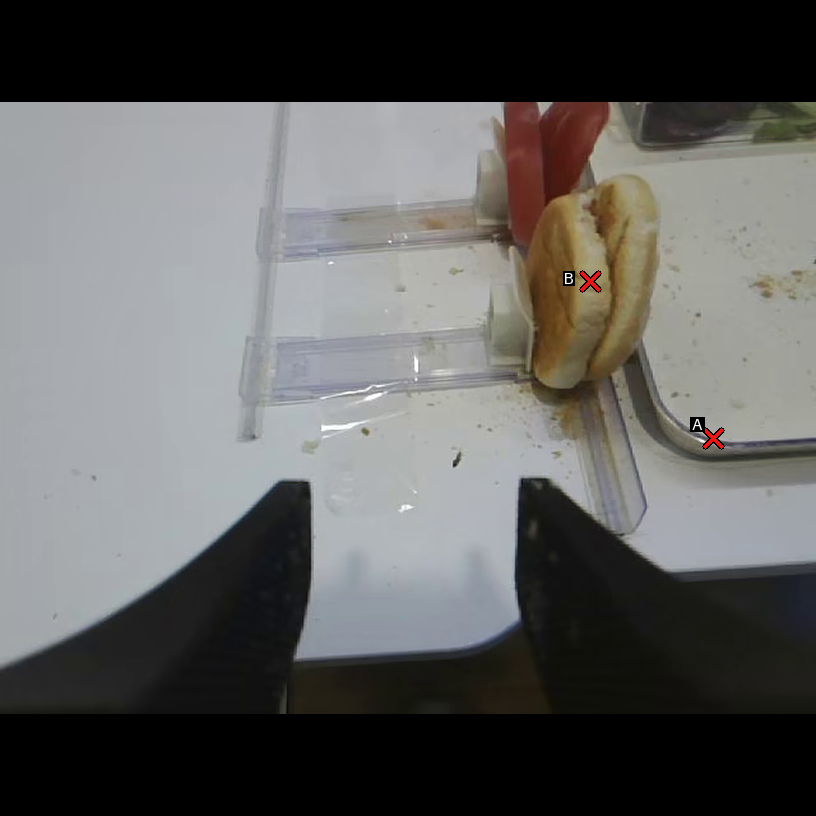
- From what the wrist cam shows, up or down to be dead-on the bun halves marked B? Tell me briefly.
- It's up.
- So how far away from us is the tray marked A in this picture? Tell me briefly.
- Depth: 29.4 centimetres.
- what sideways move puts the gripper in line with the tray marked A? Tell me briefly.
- It comes to 14.2 centimetres to the right.
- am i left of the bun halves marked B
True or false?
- True.
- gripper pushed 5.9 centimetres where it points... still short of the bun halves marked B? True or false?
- True.
